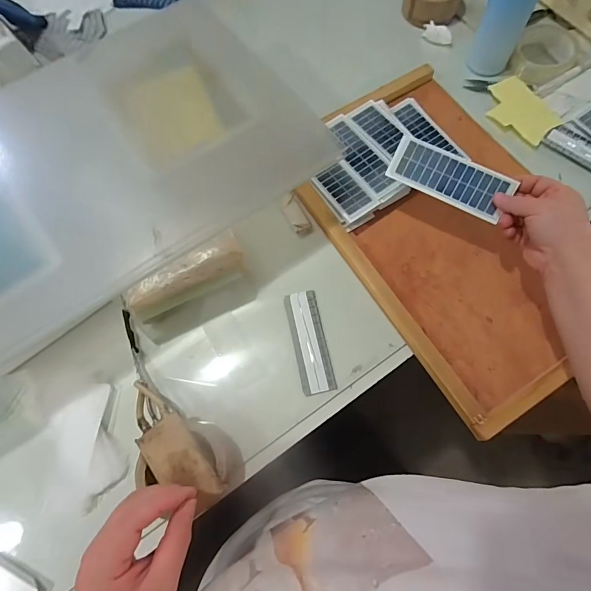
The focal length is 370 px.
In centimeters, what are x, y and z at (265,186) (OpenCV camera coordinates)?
(-3.3, -12.3, 41.4)

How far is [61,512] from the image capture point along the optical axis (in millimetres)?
411

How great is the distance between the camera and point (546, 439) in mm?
1041

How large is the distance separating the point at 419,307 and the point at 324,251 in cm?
14.8

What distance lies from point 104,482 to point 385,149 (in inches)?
21.26

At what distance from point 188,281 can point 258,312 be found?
96 mm

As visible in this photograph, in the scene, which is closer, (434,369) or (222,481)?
(222,481)

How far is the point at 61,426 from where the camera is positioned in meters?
0.438

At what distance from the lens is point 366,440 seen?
611 millimetres

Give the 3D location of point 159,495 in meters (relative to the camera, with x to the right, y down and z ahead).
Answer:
(-0.106, 0.157, 0.292)

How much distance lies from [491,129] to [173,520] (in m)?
0.642

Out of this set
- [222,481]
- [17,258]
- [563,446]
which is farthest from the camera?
[563,446]

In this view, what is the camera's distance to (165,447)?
39.0 cm

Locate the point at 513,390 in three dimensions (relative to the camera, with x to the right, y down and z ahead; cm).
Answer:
(25.5, 11.0, 41.3)

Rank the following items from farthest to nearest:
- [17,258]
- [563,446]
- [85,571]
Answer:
[563,446] → [17,258] → [85,571]

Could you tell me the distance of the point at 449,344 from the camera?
1.433 ft

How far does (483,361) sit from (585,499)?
0.639 ft

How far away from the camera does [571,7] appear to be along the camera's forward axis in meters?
0.578

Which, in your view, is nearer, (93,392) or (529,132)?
(93,392)

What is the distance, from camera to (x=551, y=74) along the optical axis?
55.5 centimetres

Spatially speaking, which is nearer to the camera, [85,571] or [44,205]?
[85,571]

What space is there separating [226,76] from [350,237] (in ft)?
0.855

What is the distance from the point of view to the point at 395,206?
50.9cm
